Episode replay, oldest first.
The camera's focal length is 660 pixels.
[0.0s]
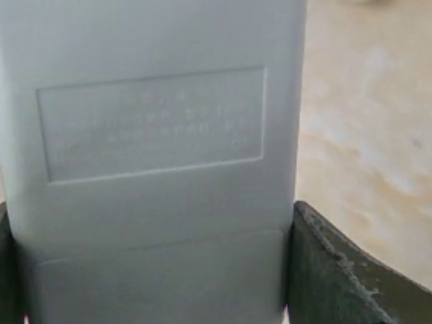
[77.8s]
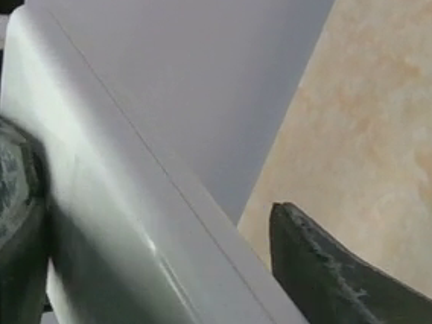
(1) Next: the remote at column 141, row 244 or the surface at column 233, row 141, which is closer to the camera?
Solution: The remote at column 141, row 244
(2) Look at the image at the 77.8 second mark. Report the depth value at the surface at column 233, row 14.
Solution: 659 millimetres
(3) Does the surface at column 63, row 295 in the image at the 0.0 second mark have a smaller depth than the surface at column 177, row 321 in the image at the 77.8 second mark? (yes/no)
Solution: No
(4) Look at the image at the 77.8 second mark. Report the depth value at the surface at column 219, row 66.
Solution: 676 millimetres
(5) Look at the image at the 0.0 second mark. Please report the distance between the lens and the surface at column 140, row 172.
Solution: 113 millimetres
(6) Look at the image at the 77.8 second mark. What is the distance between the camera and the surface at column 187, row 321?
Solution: 92 millimetres
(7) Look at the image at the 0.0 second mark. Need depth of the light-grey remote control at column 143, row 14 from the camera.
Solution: 101 millimetres
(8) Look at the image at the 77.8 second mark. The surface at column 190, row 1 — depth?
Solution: 637 millimetres
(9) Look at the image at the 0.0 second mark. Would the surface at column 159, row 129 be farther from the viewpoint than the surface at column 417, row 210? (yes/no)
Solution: No
